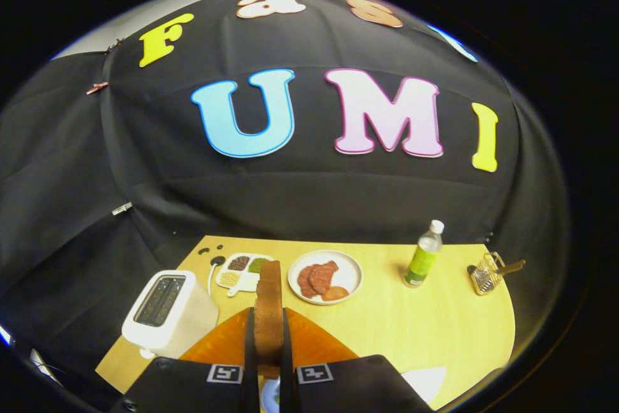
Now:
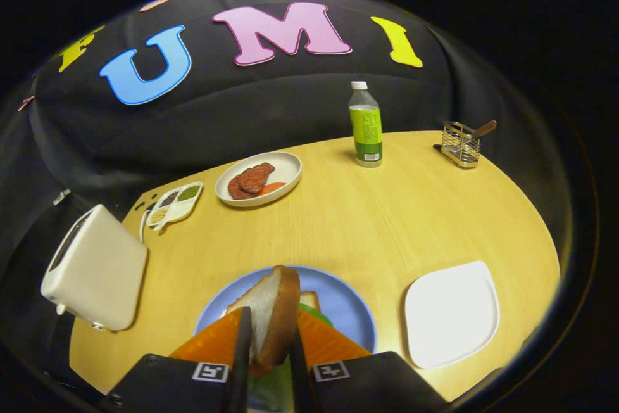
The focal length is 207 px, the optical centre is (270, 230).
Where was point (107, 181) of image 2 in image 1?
[172, 209]
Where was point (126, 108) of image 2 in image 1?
[215, 153]
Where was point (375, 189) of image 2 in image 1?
[406, 310]
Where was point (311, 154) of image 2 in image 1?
[370, 261]
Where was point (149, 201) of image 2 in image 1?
[214, 250]
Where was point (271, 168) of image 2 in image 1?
[336, 269]
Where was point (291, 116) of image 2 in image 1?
[365, 214]
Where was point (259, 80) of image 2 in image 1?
[349, 172]
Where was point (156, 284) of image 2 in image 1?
hidden
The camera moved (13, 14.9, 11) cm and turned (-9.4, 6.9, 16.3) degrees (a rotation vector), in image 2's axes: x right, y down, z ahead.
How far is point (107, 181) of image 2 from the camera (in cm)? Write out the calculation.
Match in image 1: (172, 209)
Lens distortion: too large to triangulate
Depth by eye: about 67.1 cm
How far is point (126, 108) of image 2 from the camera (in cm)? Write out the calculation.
Match in image 1: (215, 153)
Lens distortion: too large to triangulate
Depth by eye: about 44.5 cm
